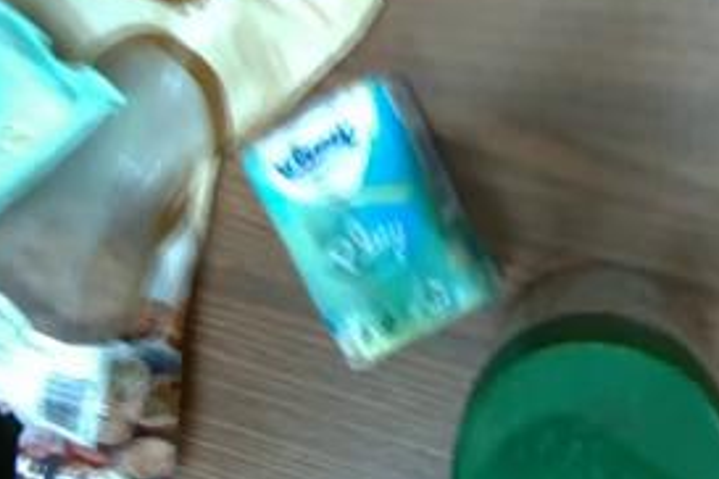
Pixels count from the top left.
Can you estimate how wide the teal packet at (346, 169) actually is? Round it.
~0.05 metres.
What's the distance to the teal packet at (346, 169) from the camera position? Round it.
~0.25 metres.
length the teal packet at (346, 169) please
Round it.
~0.08 metres.
